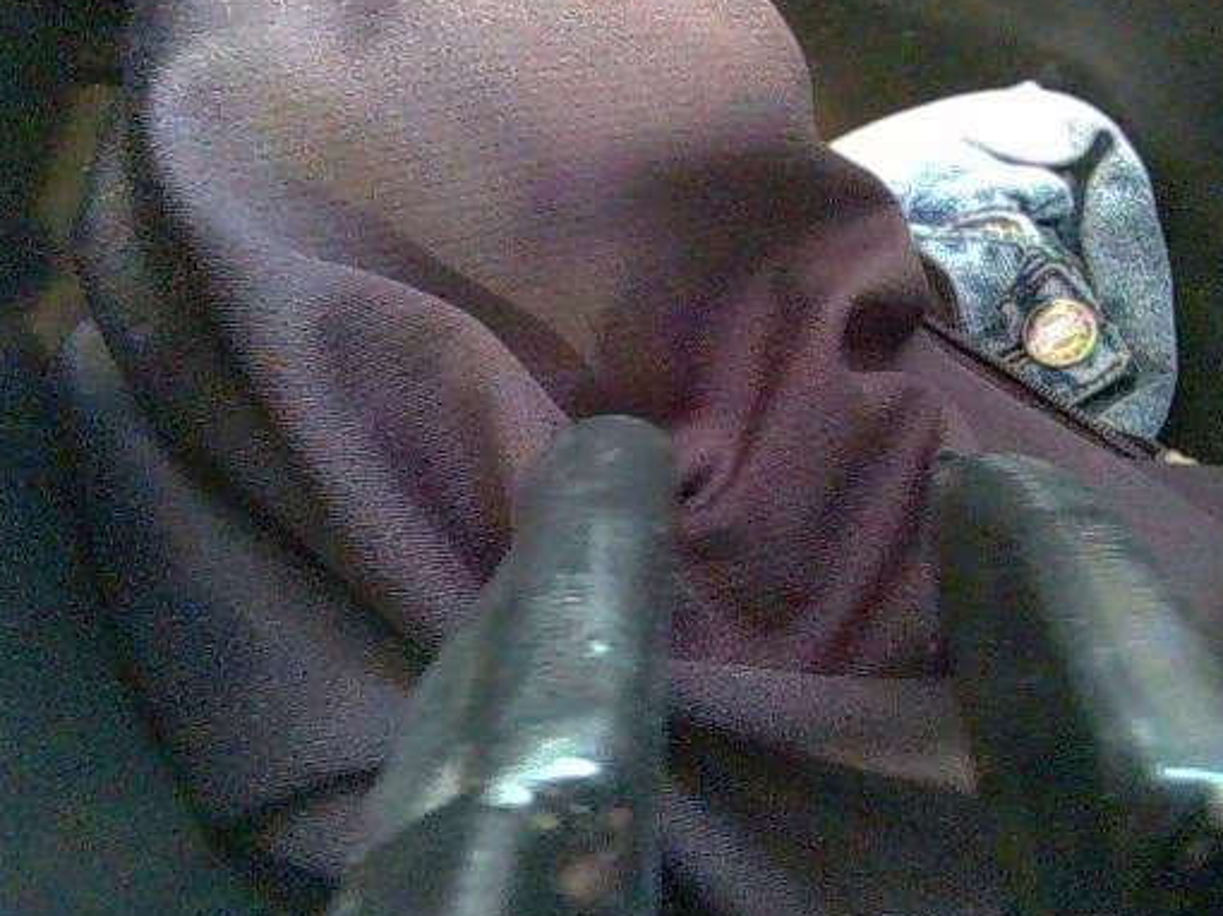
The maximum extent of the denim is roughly 4.1 inches.
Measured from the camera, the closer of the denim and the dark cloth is the dark cloth.
